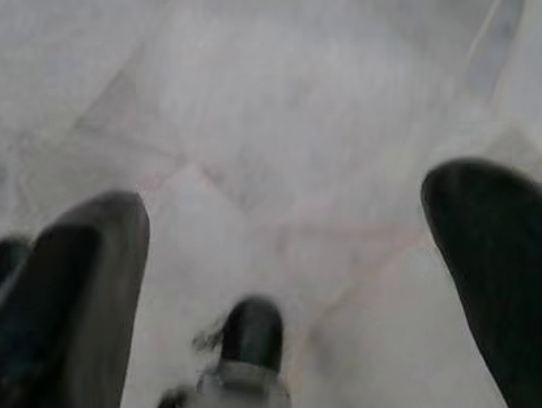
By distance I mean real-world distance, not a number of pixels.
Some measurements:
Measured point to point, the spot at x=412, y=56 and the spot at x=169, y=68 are twenty-nine centimetres apart.
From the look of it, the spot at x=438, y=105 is sixty-three centimetres from the camera.
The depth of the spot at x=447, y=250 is ten centimetres.
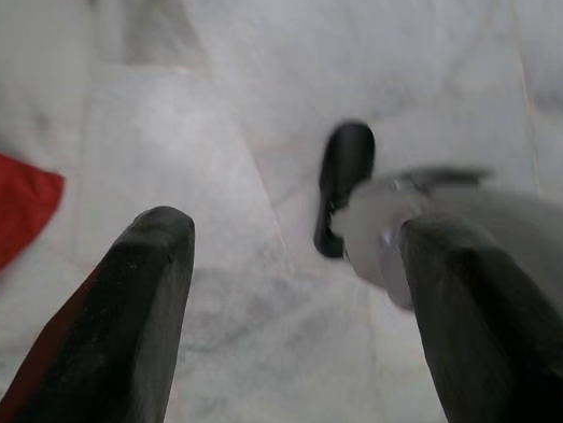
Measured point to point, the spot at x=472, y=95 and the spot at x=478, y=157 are nine centimetres apart.
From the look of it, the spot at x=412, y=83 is fifty-nine centimetres from the camera.
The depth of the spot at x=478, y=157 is sixty-one centimetres.
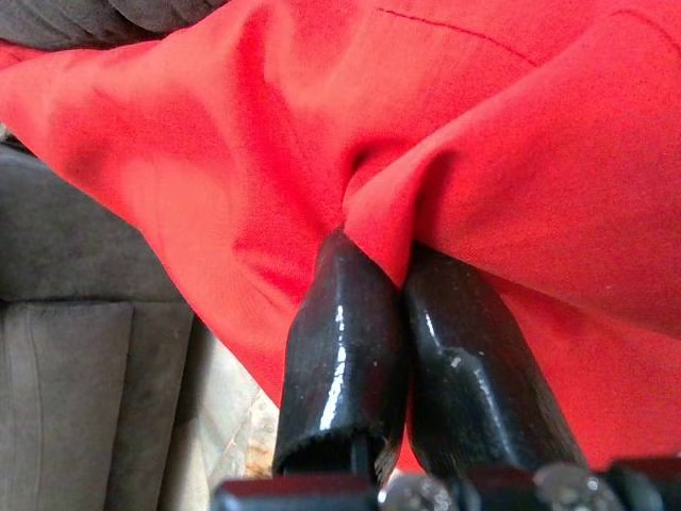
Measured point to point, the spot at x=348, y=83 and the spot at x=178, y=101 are six centimetres apart.
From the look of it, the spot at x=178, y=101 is eleven centimetres from the camera.
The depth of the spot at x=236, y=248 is eleven centimetres.
